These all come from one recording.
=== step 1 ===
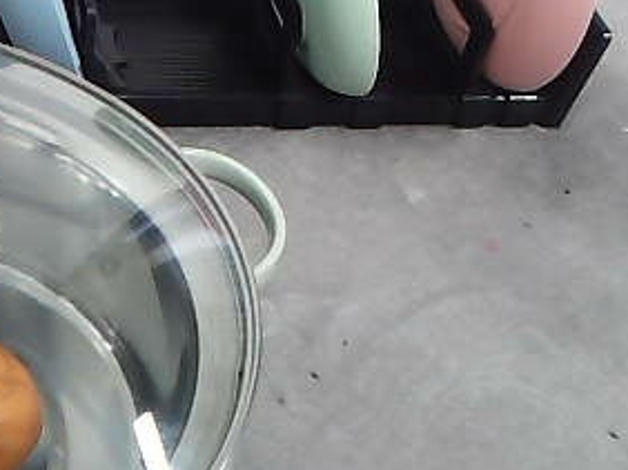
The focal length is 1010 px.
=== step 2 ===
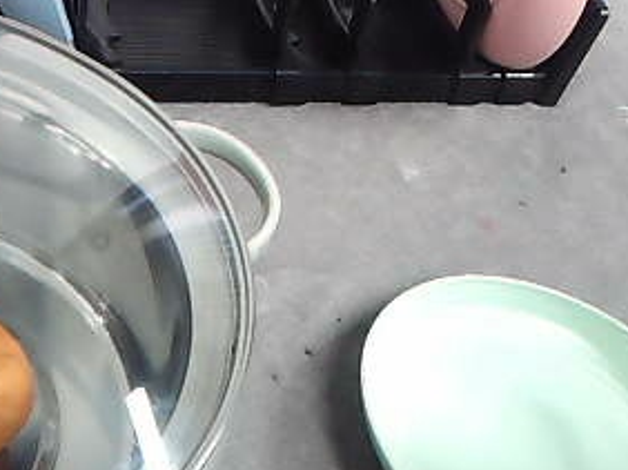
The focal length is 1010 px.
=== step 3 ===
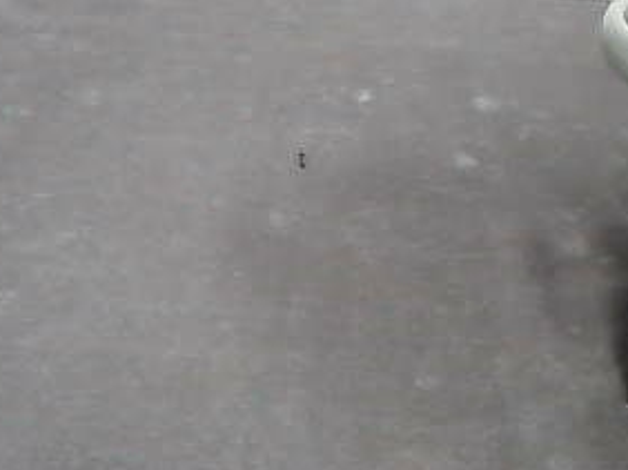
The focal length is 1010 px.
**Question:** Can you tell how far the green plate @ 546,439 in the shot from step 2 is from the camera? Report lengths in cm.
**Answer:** about 51.5 cm

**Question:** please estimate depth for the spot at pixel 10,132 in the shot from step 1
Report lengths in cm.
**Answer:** about 39.7 cm

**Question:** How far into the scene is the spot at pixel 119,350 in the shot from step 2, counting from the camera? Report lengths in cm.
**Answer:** about 42.0 cm

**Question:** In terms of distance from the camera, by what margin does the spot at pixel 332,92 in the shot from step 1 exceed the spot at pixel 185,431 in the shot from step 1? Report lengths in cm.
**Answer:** about 31.4 cm

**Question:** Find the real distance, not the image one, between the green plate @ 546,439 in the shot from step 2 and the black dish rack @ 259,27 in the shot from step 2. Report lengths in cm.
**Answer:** about 31.8 cm

